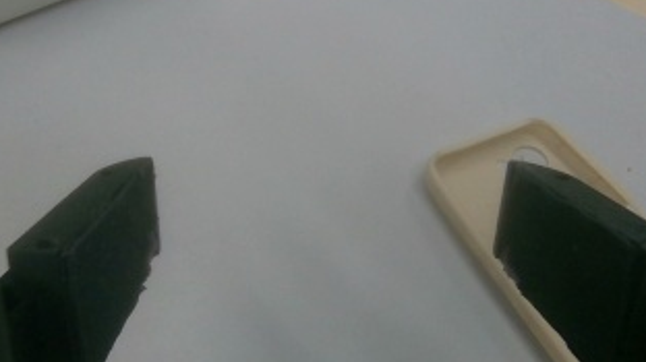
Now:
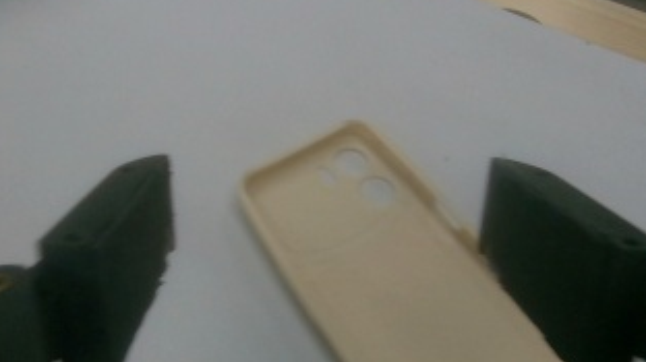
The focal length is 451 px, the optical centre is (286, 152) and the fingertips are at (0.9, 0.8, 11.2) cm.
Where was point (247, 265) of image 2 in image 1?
[435, 241]
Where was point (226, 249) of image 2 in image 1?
[414, 223]
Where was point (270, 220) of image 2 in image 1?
[456, 202]
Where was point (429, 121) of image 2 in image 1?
[607, 129]
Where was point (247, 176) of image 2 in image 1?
[437, 158]
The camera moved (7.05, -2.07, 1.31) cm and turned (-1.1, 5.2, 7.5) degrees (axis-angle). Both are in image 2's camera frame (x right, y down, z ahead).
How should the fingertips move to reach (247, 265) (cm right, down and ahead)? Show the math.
Match in image 1: (435, 241)
Lens distortion: small
Without the rotation = (435, 241) rotated by (1.1, -5.2, -7.5) degrees = (400, 213)
Shift in x = 400 - 247 = 153 px
Pixels from centre = 400 - 286 = 114 px
Depth = (focal length * move right - pixels from centre * move ahead) / shift = (451 * 7.05 - 114 * 1.31) / 153 = (3179.55 - 149.34) / 153 = 3030.21 / 153 = 19.8 cm
Right of the camera = (x - centre x) * depth / focal length = (247 - 286) * 19.8 / 451 = -1.7 cm
Down from the camera = (y - centre y) * depth / focal length = (265 - 152) * 19.8 / 451 = 5.0 cm
From the fingertips = (right, down, depth) - fingertips = (-1.7, 5.0, 19.8) - (0.9, 0.8, 11.2) = (-2.6, 4.2, 8.6) cm
Between the fingers? no
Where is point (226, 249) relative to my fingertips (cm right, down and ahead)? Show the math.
Match in image 1: (414, 223)
Lens distortion: small
Without the rotation = (414, 223) rotated by (1.1, -5.2, -7.5) degrees = (378, 198)
Shift in x = 378 - 226 = 152 px
Pixels from centre = 378 - 286 = 92 px
Depth = (focal length * move right - pixels from centre * move ahead) / shift = (451 * 7.05 - 92 * 1.31) / 152 = (3179.55 - 120.52) / 152 = 3059.03 / 152 = 20.1 cm
Right of the camera = (x - centre x) * depth / focal length = (226 - 286) * 20.1 / 451 = -2.7 cm
Down from the camera = (y - centre y) * depth / focal length = (249 - 152) * 20.1 / 451 = 4.3 cm
From the fingertips = (right, down, depth) - fingertips = (-2.7, 4.3, 20.1) - (0.9, 0.8, 11.2) = (-3.6, 3.5, 8.9) cm
Between the fingers? no
